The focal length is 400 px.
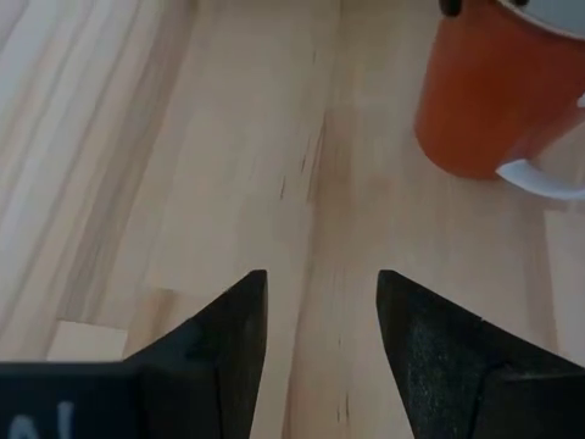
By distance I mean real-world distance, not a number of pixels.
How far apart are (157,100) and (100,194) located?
79 millimetres

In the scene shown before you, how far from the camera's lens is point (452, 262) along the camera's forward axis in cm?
22.8

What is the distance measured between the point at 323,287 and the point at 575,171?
0.583 ft

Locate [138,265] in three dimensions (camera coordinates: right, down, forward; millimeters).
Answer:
(-92, 27, 234)

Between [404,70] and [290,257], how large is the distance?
16.2 cm

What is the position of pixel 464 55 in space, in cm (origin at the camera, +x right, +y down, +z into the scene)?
(7.8, -7.4, 17.8)

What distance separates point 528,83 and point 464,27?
36 mm

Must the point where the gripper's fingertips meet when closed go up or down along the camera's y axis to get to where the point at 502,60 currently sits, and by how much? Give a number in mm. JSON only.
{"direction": "up", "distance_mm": 86}

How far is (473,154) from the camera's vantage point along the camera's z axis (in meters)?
0.220

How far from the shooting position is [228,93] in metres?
0.282

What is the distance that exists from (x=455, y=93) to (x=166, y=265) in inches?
7.22

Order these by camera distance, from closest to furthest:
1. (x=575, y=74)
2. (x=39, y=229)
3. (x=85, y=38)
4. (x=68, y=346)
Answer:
(x=575, y=74)
(x=68, y=346)
(x=39, y=229)
(x=85, y=38)

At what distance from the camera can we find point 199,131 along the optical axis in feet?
0.886

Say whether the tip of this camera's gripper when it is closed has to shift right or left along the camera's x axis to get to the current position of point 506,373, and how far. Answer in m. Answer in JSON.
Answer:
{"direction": "right", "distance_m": 0.021}

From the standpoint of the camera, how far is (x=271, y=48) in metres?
0.297

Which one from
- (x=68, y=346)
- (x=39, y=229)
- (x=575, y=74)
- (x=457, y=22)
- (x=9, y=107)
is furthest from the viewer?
(x=9, y=107)

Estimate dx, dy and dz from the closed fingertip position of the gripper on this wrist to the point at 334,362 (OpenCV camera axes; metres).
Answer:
(0.012, 0.056, 0.100)

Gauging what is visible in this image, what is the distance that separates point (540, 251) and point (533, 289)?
0.079 feet

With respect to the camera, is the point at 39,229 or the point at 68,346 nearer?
the point at 68,346

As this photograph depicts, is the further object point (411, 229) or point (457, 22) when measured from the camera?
point (411, 229)

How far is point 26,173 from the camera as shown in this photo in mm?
262

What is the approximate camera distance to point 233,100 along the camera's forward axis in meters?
0.279

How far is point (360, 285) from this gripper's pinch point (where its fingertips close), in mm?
120

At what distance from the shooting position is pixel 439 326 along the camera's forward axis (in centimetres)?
7.3

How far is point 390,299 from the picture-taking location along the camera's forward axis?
0.312ft

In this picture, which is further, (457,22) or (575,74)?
(457,22)

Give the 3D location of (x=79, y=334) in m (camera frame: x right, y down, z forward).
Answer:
(-0.120, 0.065, 0.220)
